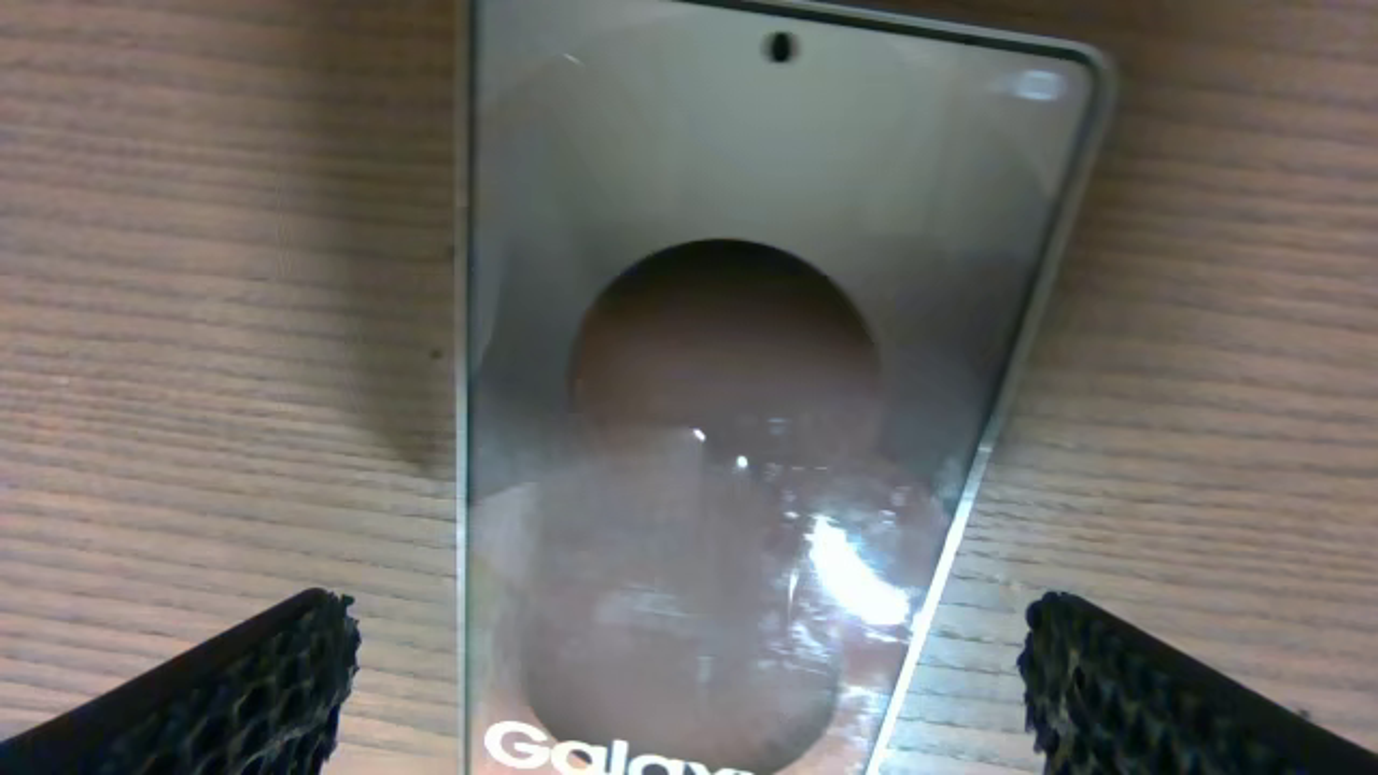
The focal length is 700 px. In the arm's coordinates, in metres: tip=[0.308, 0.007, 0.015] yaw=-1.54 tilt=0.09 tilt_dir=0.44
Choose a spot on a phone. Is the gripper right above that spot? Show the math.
Phone: pixel (778, 175)
Spot straight below the gripper: (692, 549)
Error right in the picture ≈ 0.010 m
Error up in the picture ≈ 0.059 m
Picture right, in the arm's axes = (cos(yaw), sin(yaw)) = (cos(-1.54), sin(-1.54)) = (0.031, -1.000)
Picture up, in the arm's axes = (-sin(yaw), cos(yaw)) = (1.000, 0.031)
Move = error right × picture right + error up × picture up = 0.010 × (0.031, -1.000) + 0.059 × (1.000, 0.031) = (0.059, -0.008) m
Target = tip + move = (0.308, 0.007) + (0.059, -0.008) = (0.367, -0.001) m
Distance to move = √(0.059² + (-0.008)²) = 0.060 m
Lined up (within 0.02 m)? 0.060 ≥ 0.02, so no
